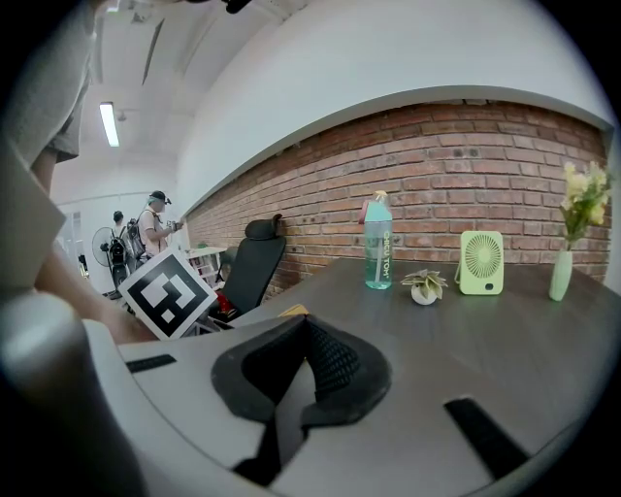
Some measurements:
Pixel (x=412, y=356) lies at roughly 16.5 cm from the camera.
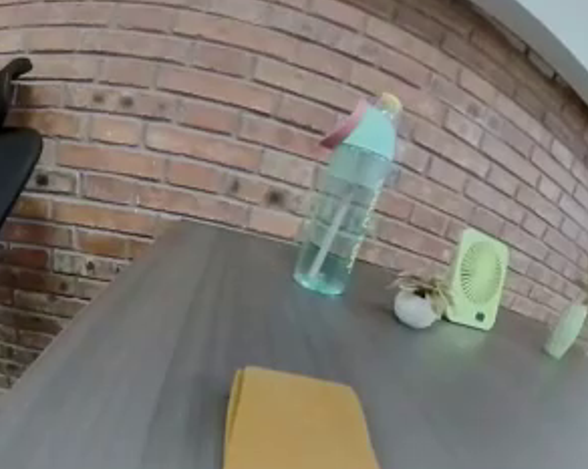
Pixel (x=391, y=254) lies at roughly 74.4 cm from the camera.
